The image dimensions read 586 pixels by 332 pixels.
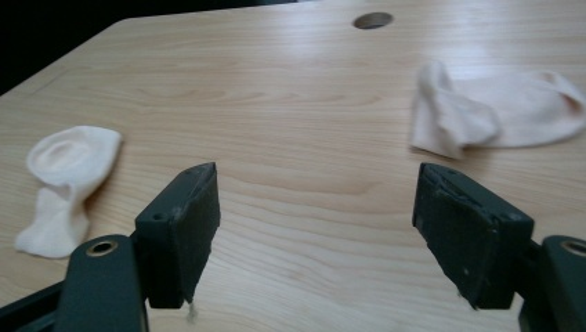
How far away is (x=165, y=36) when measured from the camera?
506 mm

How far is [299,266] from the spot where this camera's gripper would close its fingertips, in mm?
85

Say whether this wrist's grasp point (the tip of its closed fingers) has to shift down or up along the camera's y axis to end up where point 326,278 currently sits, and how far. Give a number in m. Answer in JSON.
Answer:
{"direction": "down", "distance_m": 0.056}

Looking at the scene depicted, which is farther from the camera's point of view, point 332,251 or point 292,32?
point 292,32

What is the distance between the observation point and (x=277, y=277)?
0.18m

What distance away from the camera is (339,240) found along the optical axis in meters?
0.19

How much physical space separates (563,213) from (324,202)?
135 mm

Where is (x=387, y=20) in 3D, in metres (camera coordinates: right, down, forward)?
(0.118, -0.180, 0.366)

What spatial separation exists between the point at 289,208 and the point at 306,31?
11.00 inches

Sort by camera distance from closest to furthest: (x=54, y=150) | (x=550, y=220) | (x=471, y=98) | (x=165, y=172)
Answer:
(x=550, y=220) < (x=471, y=98) < (x=165, y=172) < (x=54, y=150)

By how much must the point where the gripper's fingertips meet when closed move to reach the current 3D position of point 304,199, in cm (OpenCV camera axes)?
(0.0, 1.5, 10.0)

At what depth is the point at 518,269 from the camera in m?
0.07

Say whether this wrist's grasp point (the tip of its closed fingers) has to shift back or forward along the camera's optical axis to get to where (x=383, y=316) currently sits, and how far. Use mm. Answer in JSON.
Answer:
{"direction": "forward", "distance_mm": 40}

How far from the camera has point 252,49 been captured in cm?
39.5

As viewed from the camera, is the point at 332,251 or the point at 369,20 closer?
the point at 332,251

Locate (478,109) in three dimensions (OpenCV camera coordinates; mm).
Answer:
(133, -40, 212)

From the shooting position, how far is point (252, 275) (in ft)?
0.60

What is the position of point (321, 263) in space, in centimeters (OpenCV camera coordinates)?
(1.8, 5.7, 17.8)

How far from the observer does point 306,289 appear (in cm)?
17.0

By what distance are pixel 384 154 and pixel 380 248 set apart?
0.249 feet

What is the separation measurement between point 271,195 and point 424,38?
244mm

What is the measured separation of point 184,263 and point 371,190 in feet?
0.51

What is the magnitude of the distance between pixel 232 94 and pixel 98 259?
0.29 meters

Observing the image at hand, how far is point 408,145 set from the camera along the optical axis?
0.22m

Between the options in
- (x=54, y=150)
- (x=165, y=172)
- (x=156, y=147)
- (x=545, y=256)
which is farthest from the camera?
(x=54, y=150)

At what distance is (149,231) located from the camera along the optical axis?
0.07 meters
